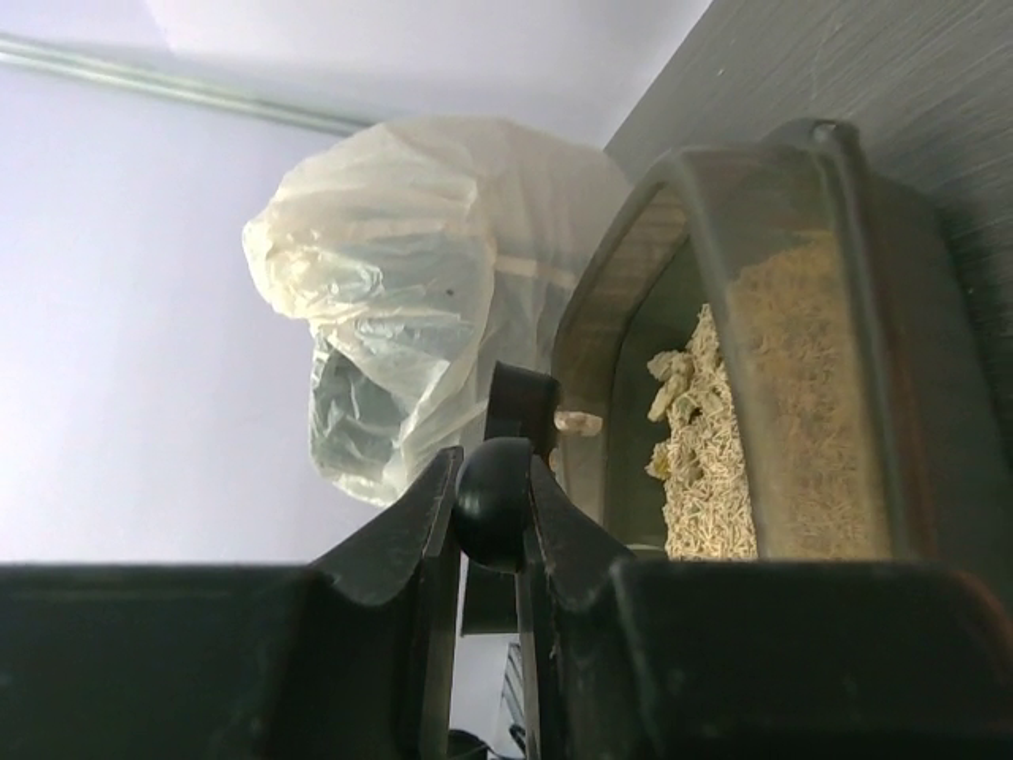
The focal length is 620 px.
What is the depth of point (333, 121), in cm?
91.6
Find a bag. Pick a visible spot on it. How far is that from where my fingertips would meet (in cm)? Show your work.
Where the fingertips would meet: at (488, 462), depth ≈ 14.9 cm
Bag: at (431, 244), depth ≈ 32.1 cm
Ahead = object depth - fingertip depth = 32.1 - 14.9 = 17.2 cm
Right of the fingertips ≈ -3.2 cm
Down from the fingertips ≈ -9.1 cm
Distance = √(ahead² + right² + down²) = √(17.2² + (-3.2)² + (-9.1)²) = 19.7 cm
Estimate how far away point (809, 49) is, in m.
0.38
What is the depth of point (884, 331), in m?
0.19
